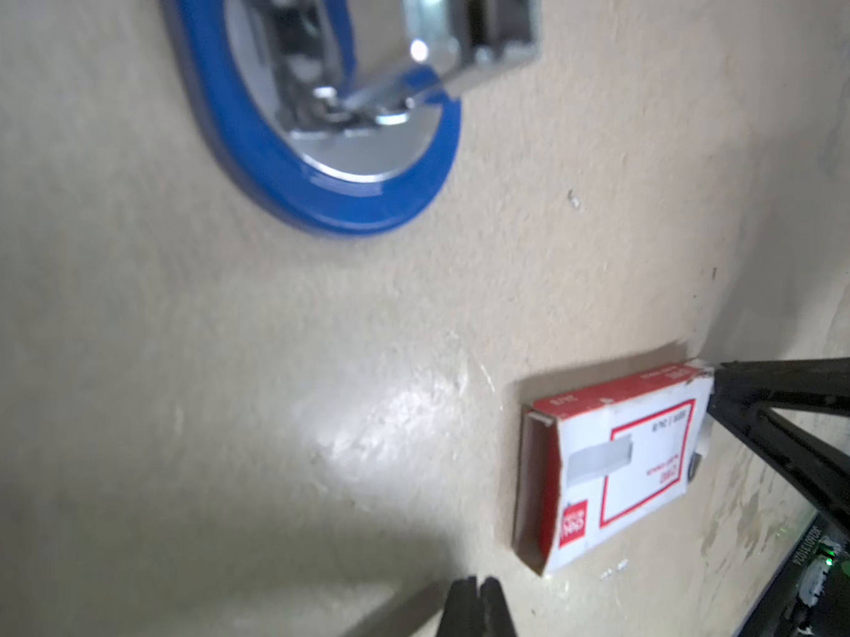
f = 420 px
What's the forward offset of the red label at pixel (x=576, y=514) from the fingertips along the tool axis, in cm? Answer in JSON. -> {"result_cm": 1.5}
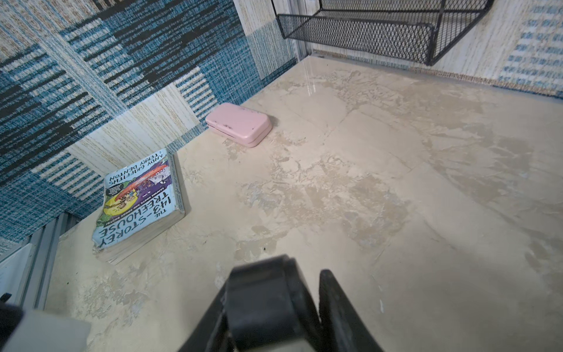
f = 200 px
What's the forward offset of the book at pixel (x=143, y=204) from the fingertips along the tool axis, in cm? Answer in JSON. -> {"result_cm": 22.3}
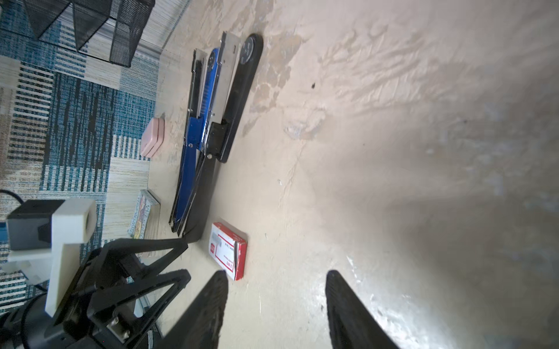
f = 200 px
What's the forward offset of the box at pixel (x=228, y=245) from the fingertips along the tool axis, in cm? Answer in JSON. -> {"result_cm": 10.6}
